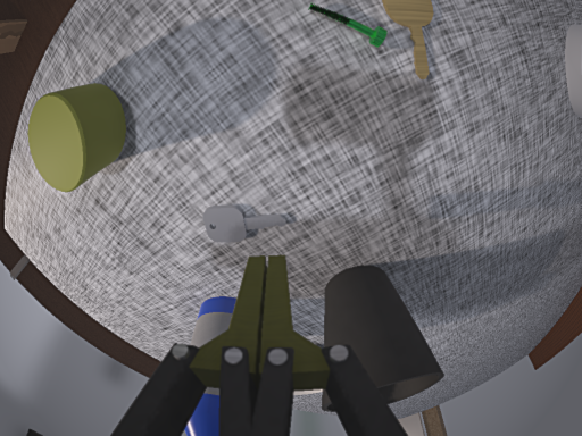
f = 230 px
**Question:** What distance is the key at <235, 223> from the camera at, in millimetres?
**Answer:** 127 millimetres from the camera.

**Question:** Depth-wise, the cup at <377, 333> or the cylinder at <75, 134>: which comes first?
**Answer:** It looks like the cylinder is nearer.

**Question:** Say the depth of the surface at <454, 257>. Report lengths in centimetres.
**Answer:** I'd say 15.4 centimetres.

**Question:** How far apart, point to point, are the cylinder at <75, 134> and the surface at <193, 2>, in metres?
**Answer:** Estimated: 0.076 metres.

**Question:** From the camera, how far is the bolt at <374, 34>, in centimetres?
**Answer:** It's about 7.3 centimetres away.

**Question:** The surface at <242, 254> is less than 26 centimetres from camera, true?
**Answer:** Yes

